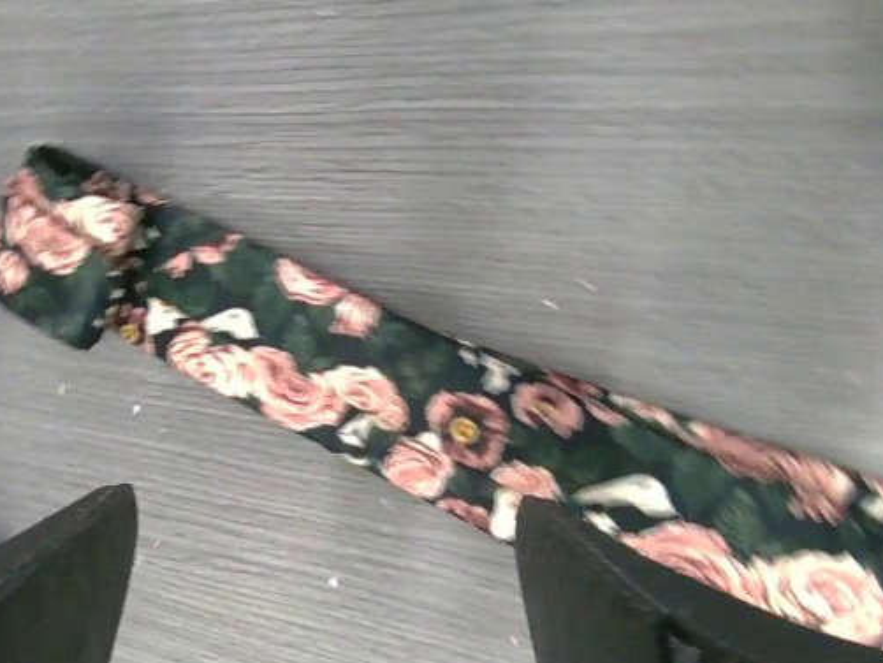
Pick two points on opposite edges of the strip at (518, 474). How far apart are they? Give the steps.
True size ≈ 5.2 cm
Endpoints: (494, 537), (559, 373)
Size in pixels = sqrt((559 - 494)^2 + (537 - 373)^2) = 176 px
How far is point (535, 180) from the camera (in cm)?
21.9
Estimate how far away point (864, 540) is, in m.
0.187
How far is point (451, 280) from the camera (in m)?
0.231
